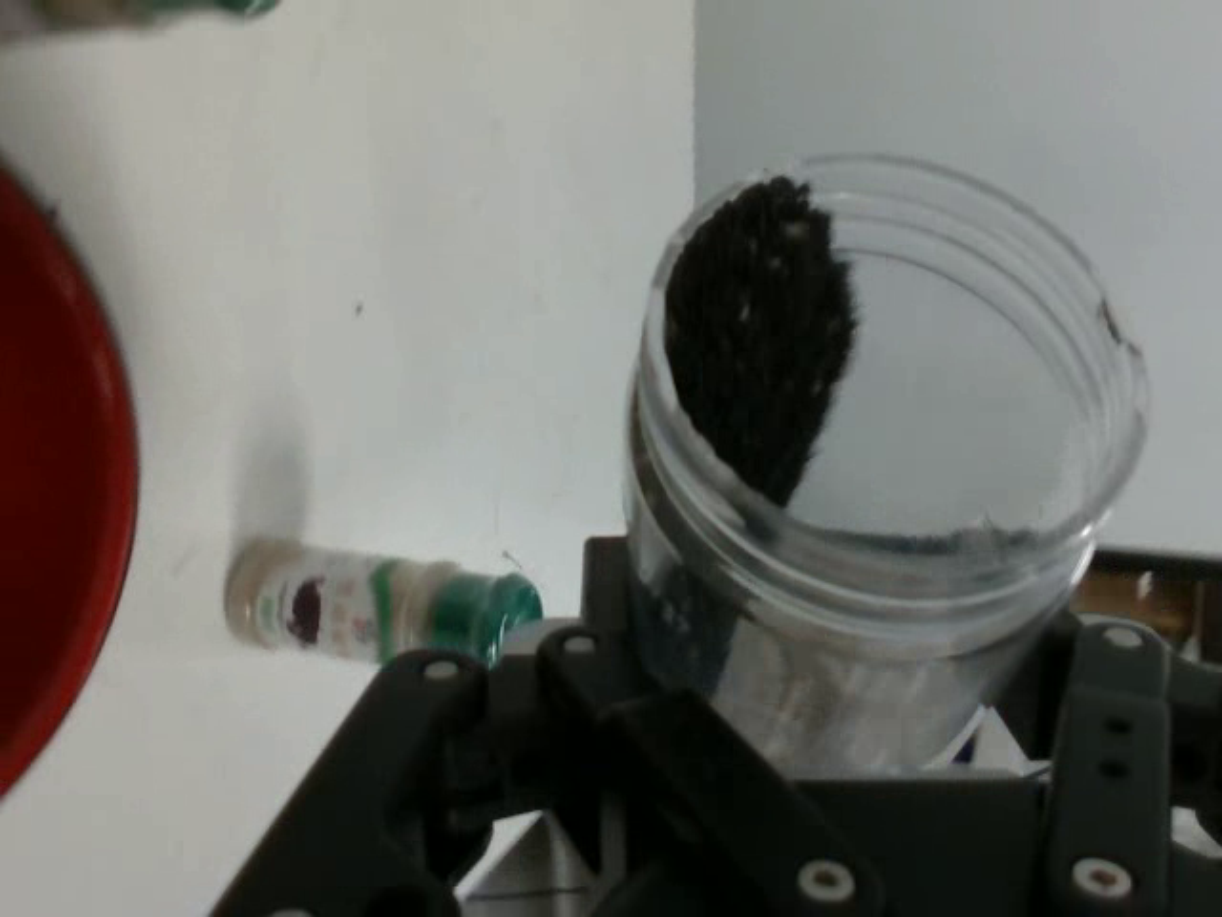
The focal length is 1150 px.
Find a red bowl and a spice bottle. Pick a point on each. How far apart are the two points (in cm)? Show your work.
Red bowl: at (60, 518), depth ≈ 27.3 cm
Spice bottle: at (373, 606), depth ≈ 36.9 cm
Offset across the image ≈ 6.2 cm
Depth offset = 36.9 - 27.3 = 9.6 cm
Total distance = sqrt(offset across the image^2 + depth offset^2) = sqrt(6.2^2 + 9.6^2) = 11.4 cm
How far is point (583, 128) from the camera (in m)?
0.609
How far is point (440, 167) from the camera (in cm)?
49.0
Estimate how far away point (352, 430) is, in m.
0.448
